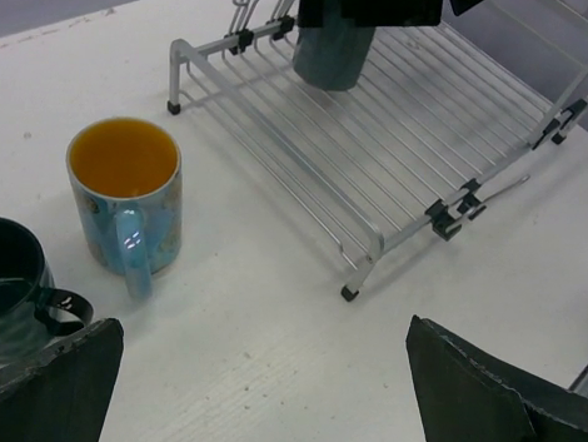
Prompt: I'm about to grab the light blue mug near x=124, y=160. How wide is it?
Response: 7.7 cm.

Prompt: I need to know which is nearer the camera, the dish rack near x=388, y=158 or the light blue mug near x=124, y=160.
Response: The light blue mug.

